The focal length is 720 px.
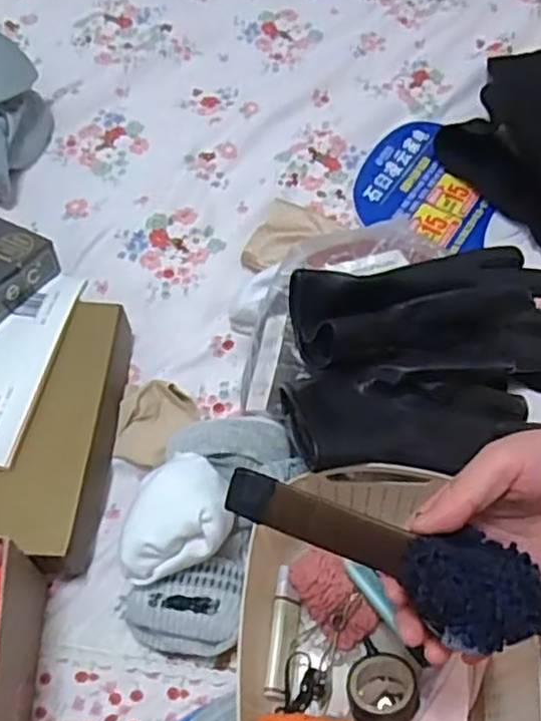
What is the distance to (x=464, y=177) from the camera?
0.698 metres

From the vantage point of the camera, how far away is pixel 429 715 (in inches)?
15.99

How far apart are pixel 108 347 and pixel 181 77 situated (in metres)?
0.329

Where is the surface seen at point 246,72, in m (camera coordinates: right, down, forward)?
(-0.023, -0.295, 0.766)

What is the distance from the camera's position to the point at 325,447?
42.4 centimetres

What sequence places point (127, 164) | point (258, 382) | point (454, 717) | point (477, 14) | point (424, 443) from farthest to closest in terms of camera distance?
point (477, 14), point (127, 164), point (258, 382), point (424, 443), point (454, 717)

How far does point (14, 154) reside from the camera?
67.9 cm

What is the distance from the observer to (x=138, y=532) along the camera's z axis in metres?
0.459

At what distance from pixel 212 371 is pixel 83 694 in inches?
9.93

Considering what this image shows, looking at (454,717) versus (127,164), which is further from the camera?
(127,164)

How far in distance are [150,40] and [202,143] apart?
0.154 m

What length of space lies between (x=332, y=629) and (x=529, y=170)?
46.3 centimetres

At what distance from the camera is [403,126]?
0.727 metres

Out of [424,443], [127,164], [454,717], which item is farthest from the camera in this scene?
[127,164]

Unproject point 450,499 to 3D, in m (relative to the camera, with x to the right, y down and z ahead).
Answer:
(0.086, 0.067, 0.336)

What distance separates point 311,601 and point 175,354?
0.235m

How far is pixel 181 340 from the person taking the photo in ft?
1.998

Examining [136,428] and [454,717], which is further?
[136,428]

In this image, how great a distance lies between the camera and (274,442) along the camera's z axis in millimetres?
524

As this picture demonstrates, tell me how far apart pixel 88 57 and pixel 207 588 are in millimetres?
567

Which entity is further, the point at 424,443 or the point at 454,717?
the point at 424,443

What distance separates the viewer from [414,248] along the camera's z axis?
570 mm

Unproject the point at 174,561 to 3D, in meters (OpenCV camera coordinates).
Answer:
(-0.062, 0.129, 0.462)
